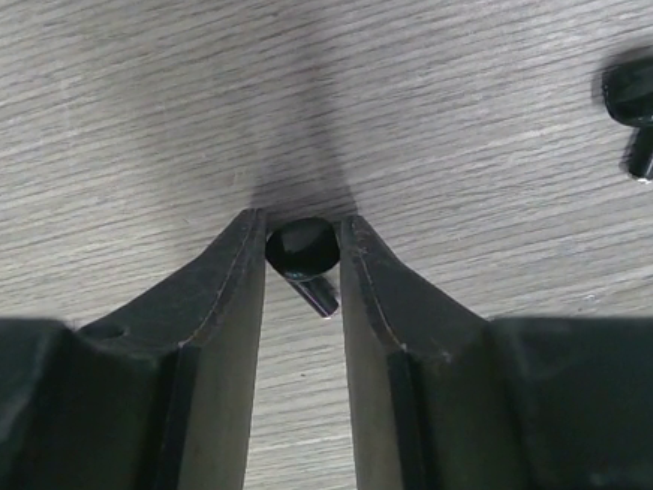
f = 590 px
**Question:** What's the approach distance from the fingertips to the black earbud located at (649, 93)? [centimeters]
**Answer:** 0.8 cm forward.

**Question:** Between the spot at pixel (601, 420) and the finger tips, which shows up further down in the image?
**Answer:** The spot at pixel (601, 420) is further down in the image.

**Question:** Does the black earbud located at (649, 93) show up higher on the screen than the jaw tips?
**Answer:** Yes.

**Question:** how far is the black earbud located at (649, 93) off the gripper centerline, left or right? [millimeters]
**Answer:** About 74 mm to the right.

